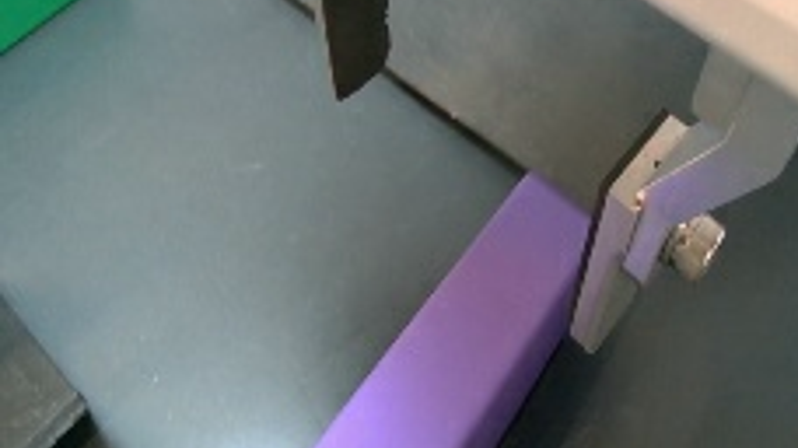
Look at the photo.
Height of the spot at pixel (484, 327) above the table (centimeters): 5.9
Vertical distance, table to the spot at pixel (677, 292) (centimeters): 4.1
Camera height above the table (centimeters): 21.4
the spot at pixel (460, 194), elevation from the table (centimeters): 0.0
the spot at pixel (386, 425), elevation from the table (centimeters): 5.9
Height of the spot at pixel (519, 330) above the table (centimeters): 5.9
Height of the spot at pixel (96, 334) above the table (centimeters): 0.0
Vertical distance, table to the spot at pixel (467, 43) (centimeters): 3.1
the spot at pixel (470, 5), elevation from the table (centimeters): 4.2
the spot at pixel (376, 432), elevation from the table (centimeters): 5.9
